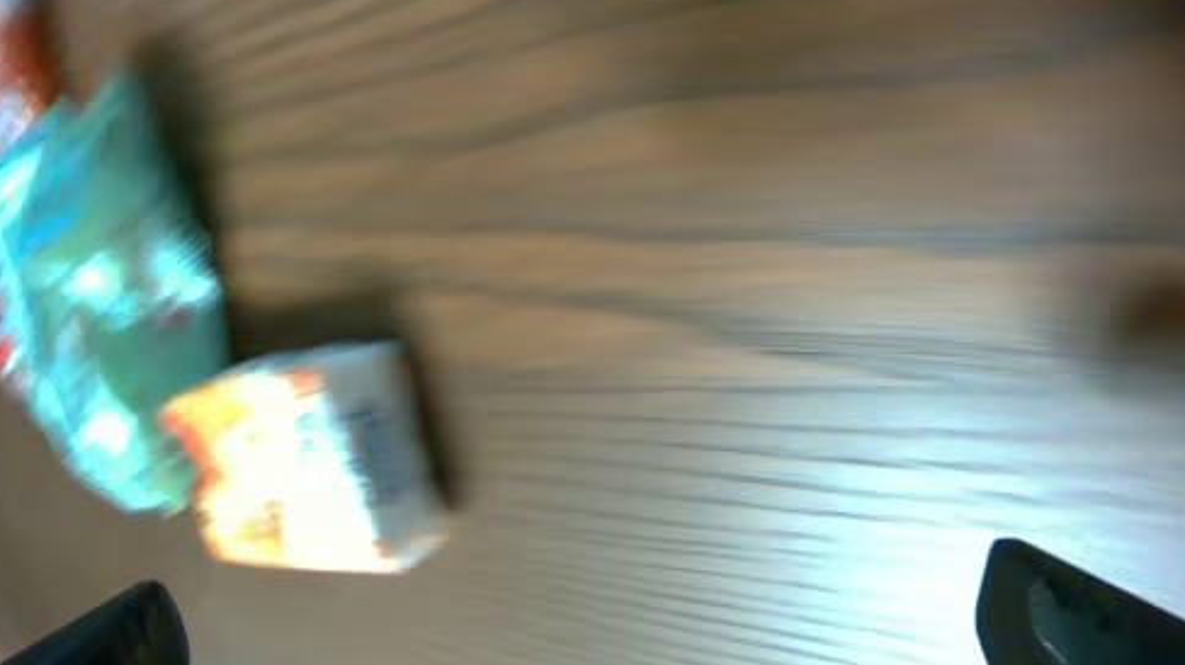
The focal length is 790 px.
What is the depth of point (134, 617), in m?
0.09
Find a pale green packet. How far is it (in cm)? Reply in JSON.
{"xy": [76, 209], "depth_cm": 18.8}
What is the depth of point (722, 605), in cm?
16.1
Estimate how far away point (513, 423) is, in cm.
18.0
